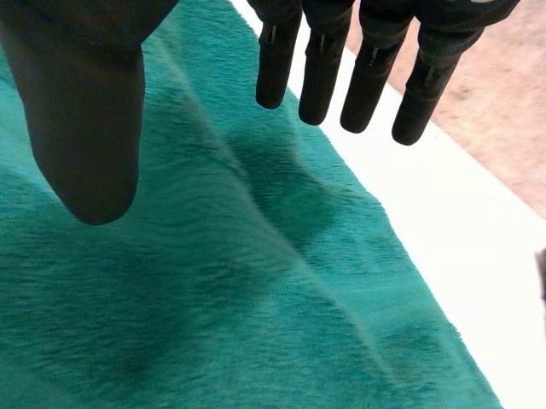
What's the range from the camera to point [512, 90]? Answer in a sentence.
Point [512, 90] has a depth from the camera of 0.576 m.
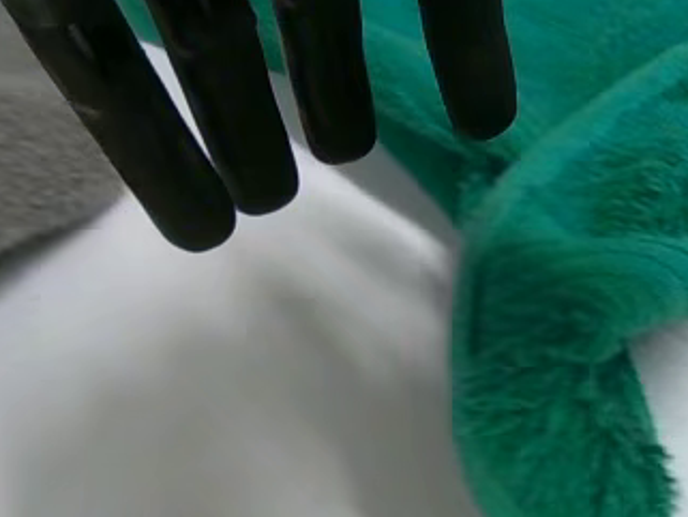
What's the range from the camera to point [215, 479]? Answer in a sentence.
Point [215, 479] has a depth from the camera of 0.173 m.
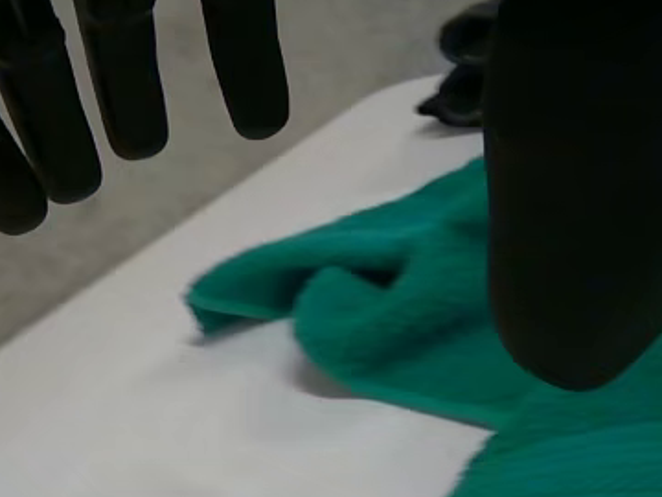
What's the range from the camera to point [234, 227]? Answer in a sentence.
Point [234, 227] has a depth from the camera of 0.598 m.
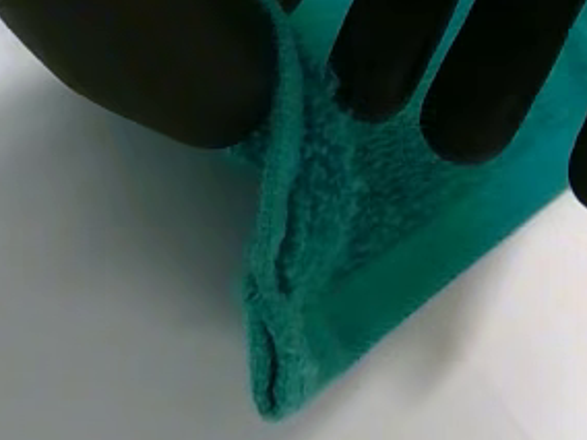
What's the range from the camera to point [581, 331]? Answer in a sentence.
Point [581, 331] has a depth from the camera of 0.199 m.
